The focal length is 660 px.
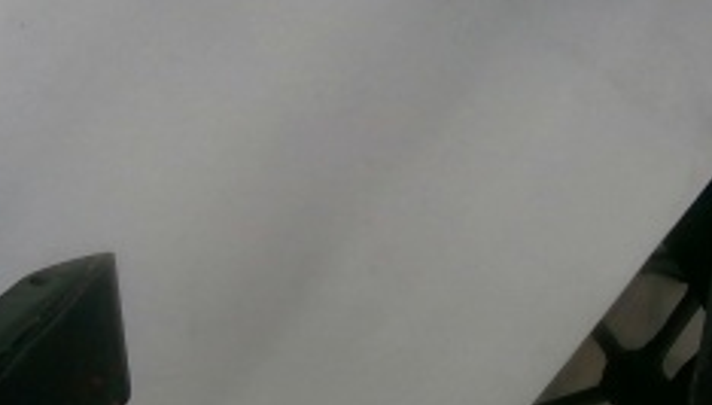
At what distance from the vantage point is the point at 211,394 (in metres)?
0.255

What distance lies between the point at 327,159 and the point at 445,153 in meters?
0.048

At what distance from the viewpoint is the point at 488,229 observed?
270mm

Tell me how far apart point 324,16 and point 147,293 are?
0.409 feet

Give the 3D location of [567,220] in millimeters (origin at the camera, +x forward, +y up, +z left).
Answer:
(275, -8, -87)

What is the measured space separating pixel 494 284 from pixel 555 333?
3.5 centimetres

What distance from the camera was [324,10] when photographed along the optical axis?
10.00 inches

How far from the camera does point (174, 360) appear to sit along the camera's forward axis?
0.252m

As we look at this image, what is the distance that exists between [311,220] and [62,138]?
9.7cm

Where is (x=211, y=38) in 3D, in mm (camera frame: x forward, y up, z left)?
(248, 61, 54)

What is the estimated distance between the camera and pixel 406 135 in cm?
26.2

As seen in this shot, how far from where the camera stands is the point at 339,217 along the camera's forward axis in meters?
0.259

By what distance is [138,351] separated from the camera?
9.82 inches

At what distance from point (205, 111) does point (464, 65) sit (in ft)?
0.334

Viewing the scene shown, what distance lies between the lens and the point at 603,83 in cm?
27.4

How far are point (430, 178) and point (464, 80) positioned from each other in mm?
40

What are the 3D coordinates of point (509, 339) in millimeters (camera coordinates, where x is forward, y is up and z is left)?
(273, -57, -64)

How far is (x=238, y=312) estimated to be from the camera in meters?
0.255
